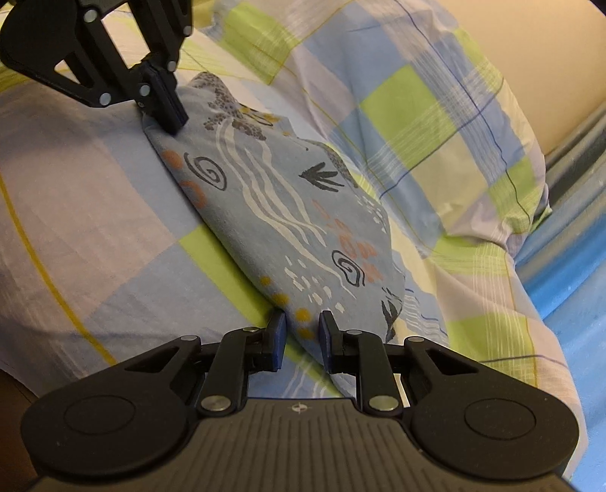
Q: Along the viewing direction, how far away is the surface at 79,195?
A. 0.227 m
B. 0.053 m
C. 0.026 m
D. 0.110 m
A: D. 0.110 m
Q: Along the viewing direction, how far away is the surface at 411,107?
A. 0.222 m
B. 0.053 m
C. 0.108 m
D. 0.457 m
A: D. 0.457 m
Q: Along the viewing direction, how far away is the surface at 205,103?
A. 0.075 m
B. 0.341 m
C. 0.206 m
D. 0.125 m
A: C. 0.206 m
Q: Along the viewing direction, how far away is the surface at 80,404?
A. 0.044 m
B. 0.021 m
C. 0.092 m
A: A. 0.044 m
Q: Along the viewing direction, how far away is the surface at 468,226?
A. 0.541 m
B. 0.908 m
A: A. 0.541 m
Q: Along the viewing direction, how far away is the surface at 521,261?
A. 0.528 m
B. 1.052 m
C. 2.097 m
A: A. 0.528 m
